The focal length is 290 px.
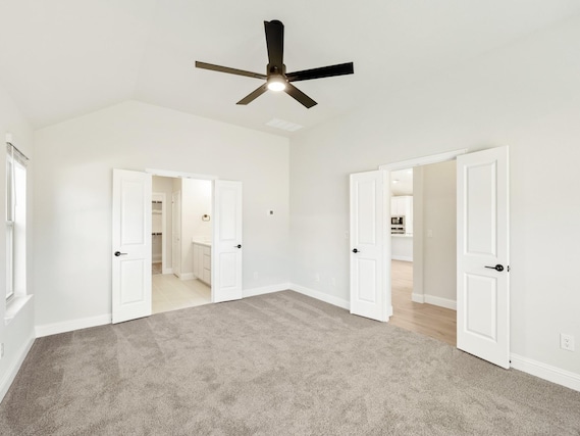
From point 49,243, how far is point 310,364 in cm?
360

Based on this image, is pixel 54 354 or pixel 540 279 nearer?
pixel 540 279

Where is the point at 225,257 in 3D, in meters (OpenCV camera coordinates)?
(-1.13, 0.71, 5.16)

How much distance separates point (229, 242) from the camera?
5.21 meters

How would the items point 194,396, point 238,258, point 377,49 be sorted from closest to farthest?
point 194,396
point 377,49
point 238,258

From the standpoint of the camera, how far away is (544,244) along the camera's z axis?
99.9 inches

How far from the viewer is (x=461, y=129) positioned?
318 centimetres

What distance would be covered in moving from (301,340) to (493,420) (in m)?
1.94

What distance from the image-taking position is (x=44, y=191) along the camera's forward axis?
3.79 m

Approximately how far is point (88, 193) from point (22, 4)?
8.80 feet

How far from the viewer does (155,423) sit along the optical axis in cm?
207

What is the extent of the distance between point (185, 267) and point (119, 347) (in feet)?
12.8

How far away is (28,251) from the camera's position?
3.49m

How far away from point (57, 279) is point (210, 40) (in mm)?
3523

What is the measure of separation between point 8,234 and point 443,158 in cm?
481

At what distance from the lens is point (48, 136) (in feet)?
12.5

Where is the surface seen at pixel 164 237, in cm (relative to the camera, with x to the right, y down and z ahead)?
(-339, 53, 797)

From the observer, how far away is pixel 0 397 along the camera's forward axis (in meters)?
2.38

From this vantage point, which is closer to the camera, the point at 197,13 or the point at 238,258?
the point at 197,13

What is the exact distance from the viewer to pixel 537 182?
2.57m

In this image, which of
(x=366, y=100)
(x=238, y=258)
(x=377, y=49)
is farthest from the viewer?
(x=238, y=258)

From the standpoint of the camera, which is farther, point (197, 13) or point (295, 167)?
point (295, 167)

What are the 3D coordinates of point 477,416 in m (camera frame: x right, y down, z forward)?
(1.38, 1.45, 2.04)
